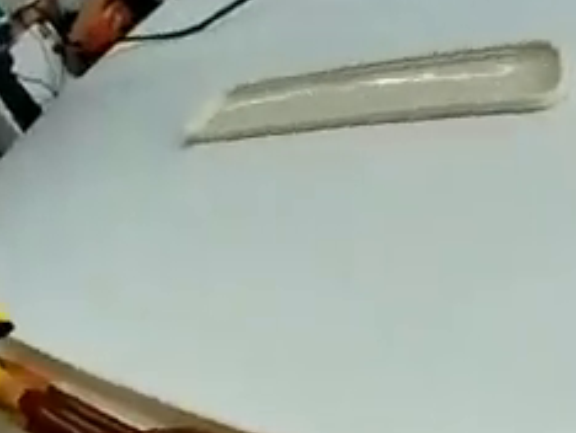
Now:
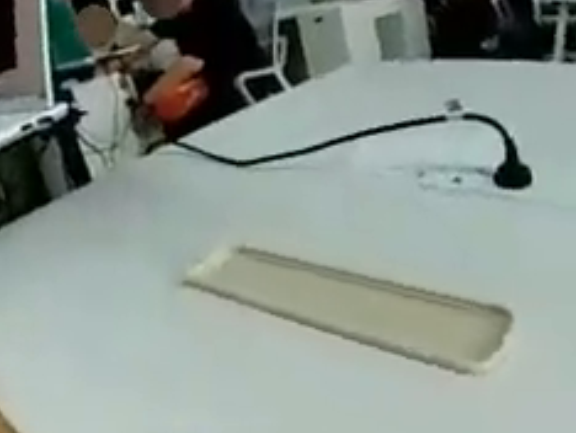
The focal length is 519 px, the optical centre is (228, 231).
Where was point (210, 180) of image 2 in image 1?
[172, 53]
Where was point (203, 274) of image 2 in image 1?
[202, 129]
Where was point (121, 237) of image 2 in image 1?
[99, 137]
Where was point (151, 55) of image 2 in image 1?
[60, 0]
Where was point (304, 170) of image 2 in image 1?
[266, 7]
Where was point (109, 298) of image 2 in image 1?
[110, 192]
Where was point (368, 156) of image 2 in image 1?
out of view
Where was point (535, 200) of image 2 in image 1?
out of view
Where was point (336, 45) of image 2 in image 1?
out of view
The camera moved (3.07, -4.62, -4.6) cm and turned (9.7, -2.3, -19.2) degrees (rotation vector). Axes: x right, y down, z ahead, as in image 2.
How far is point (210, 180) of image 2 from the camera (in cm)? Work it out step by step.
Match in image 1: (172, 53)
Lens distortion: too large to triangulate
Depth by eye ≈ 61.4 cm
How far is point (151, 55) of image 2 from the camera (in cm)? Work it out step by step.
Match in image 1: (60, 0)
Lens distortion: too large to triangulate
Depth by eye ≈ 248.8 cm
